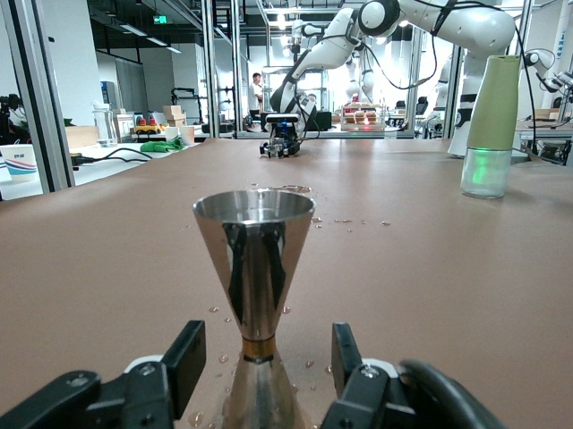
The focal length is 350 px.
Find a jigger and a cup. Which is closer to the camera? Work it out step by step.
Jigger: pixel (253, 230), depth ~ 11.4 cm
Cup: pixel (19, 156), depth ~ 82.5 cm
Compare the depths: 11.4 < 82.5
Closer: jigger
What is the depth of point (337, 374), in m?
0.129
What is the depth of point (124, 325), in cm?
25.5
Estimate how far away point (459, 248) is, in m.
0.391
